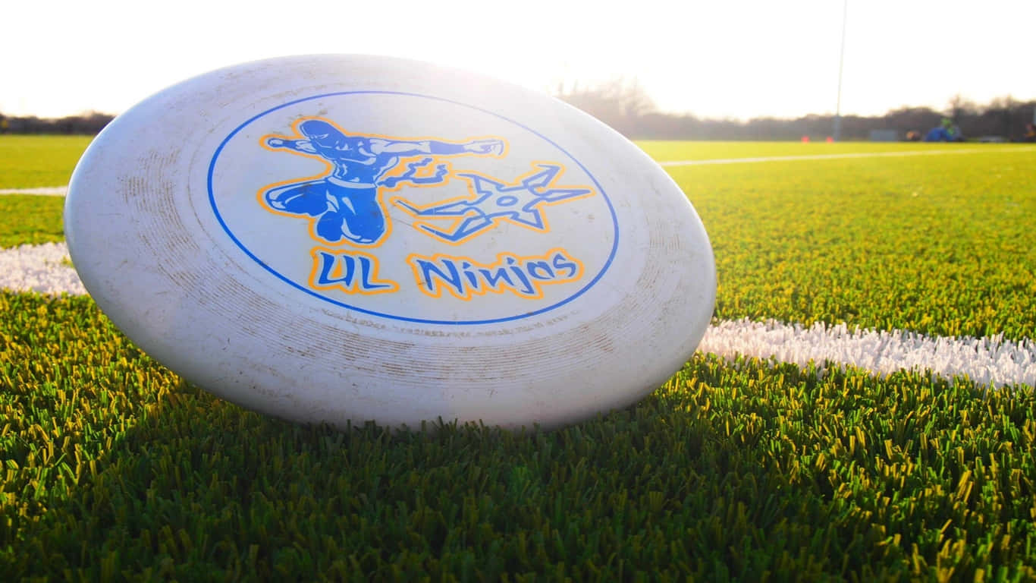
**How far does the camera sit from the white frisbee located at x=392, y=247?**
45.2 centimeters.

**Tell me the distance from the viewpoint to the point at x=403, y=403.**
About 42.4 centimeters from the camera.

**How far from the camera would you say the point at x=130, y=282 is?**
About 43.1 centimeters from the camera.

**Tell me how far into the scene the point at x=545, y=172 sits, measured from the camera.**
Close to 51.1 centimeters.

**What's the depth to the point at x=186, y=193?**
I'd say 45.2 centimeters.

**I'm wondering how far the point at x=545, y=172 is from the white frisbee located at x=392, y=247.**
Around 9.4 centimeters.

